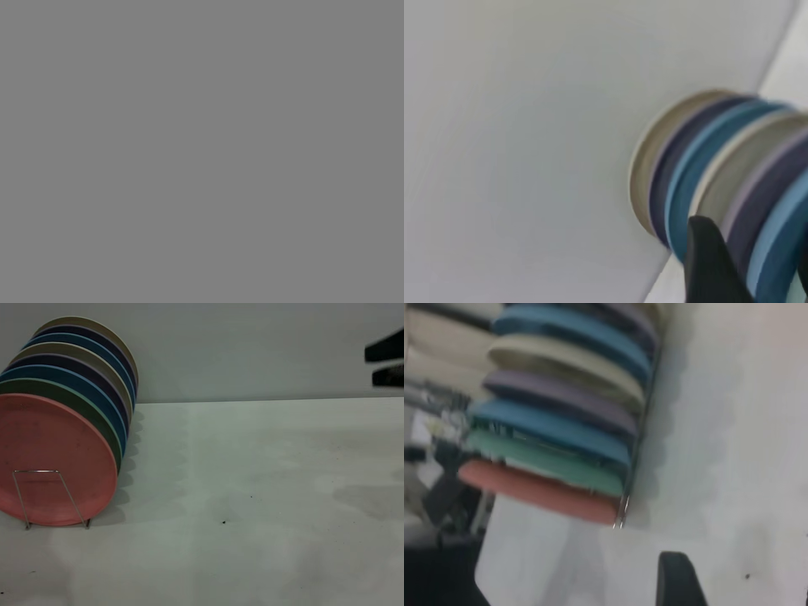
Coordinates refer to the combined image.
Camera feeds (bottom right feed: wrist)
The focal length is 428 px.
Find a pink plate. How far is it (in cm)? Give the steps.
Position in the image: (544, 492)
Opposite edges: (461, 468), (616, 514)
Size in pixels = sqrt((616 - 461)^2 + (514 - 468)^2) = 162 px
Actual size: about 18.5 cm
Distance from the camera = focal length * actual size / size in pixels = 428 * 18.5 / 162 = 48.9 cm
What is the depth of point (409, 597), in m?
2.436
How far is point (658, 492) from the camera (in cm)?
49.0
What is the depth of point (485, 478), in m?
0.465
